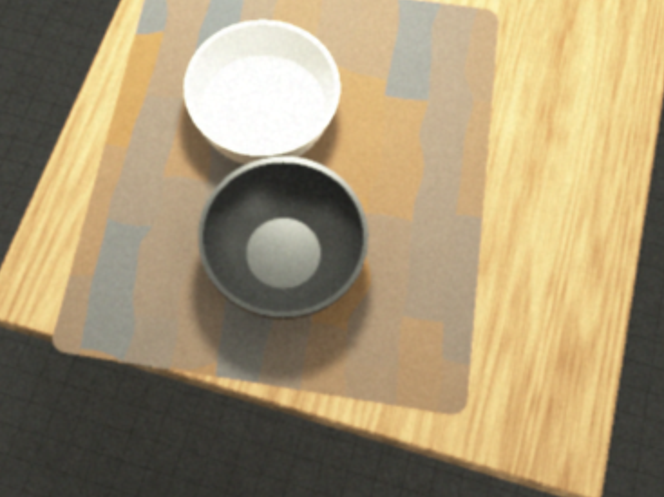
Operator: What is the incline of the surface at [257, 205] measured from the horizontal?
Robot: 35 deg
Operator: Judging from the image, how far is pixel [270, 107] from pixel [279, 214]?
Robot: 5 inches
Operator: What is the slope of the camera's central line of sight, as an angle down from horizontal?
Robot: 70 deg
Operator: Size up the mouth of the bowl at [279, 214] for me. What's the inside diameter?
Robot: 6 inches
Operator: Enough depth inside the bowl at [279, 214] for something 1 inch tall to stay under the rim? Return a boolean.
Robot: true
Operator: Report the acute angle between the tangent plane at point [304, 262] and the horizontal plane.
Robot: 0 deg
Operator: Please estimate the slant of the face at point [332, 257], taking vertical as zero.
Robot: 58 deg
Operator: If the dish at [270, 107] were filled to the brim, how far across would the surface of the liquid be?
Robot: 5 inches
